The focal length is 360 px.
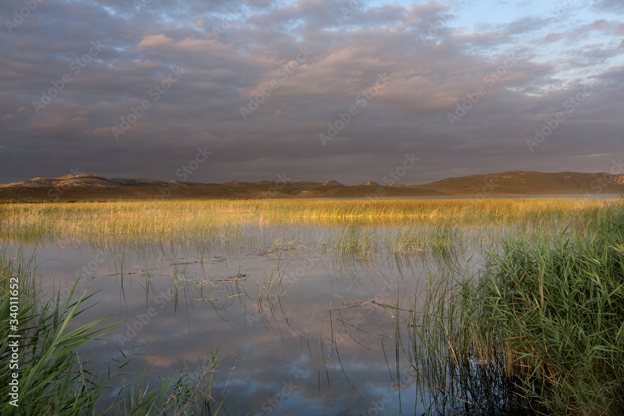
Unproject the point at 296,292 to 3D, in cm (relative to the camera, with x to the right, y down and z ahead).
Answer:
(-28, 146, 632)

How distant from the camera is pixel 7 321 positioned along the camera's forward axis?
7.82 feet

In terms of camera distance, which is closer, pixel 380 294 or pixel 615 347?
pixel 615 347

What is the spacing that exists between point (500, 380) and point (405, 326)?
138 centimetres

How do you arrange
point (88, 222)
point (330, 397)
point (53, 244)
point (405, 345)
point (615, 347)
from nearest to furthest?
1. point (615, 347)
2. point (330, 397)
3. point (405, 345)
4. point (53, 244)
5. point (88, 222)

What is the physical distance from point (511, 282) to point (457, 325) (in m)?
0.71

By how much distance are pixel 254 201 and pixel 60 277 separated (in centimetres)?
3085

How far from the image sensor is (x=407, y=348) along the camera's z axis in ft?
13.1

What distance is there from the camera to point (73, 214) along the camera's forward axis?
20672 millimetres

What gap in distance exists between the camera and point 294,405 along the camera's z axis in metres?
3.10

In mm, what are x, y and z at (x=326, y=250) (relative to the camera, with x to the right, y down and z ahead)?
(416, 1204, 10312)

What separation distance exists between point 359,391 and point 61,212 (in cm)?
2365

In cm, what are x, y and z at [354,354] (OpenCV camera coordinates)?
(46, 158, 391)

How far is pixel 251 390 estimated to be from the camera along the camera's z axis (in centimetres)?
329

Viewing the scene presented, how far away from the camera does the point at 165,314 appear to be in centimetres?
527

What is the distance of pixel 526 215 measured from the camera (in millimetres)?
17484

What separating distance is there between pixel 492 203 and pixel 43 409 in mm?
26632

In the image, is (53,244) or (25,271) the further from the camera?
(53,244)

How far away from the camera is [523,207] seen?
20.7 meters

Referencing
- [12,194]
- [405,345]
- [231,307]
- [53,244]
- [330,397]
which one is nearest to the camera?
[330,397]

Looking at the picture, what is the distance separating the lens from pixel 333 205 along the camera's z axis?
2747cm

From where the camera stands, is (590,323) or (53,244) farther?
(53,244)

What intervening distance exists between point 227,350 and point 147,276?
4.00m
